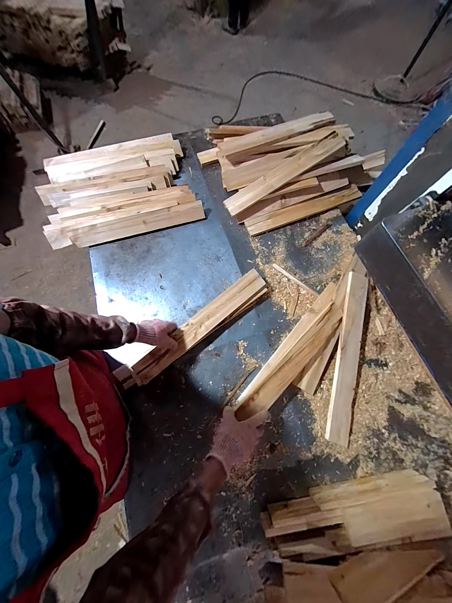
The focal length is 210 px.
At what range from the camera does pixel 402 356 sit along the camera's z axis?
663 millimetres

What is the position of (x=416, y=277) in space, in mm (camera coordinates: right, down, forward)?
(448, -56, 485)

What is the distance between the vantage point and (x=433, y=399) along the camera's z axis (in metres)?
0.62

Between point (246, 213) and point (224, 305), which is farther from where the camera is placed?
point (246, 213)

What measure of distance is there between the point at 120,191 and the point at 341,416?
3.557ft

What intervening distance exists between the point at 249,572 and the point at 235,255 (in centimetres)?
87.4

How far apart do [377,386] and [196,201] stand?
0.89 meters

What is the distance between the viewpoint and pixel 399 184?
1.996 feet

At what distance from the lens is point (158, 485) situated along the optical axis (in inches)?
21.79

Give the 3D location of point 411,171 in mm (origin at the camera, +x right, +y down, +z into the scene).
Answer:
(511, -357, 567)

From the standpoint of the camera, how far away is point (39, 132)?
5.758ft

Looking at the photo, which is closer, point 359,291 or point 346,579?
point 346,579

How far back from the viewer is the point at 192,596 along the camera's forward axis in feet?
1.59

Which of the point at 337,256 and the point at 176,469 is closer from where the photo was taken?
the point at 176,469

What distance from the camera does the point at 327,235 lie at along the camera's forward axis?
0.80 m

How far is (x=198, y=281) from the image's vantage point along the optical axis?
747 millimetres

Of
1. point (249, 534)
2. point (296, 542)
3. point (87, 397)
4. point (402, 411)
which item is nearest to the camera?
point (87, 397)

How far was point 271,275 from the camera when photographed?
754mm

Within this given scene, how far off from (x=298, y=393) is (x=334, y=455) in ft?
0.59

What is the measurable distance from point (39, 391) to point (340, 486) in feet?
2.31

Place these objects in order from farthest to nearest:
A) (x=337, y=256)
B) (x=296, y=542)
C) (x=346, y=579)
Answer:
(x=337, y=256), (x=296, y=542), (x=346, y=579)

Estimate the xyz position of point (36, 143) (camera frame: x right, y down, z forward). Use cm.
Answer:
(-167.1, -138.7, 181.3)

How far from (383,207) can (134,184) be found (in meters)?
0.90
